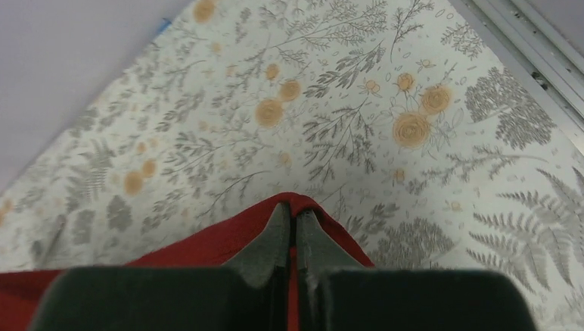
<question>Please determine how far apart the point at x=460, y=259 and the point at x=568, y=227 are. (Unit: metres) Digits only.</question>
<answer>0.099</answer>
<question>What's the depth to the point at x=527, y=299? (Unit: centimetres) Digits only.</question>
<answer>30.6</answer>
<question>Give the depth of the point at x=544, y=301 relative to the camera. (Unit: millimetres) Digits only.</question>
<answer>301</answer>
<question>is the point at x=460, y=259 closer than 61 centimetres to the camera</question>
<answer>yes</answer>
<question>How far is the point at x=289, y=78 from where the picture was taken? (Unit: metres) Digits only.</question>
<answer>0.429</answer>
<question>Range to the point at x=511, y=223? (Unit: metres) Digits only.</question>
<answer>0.316</answer>
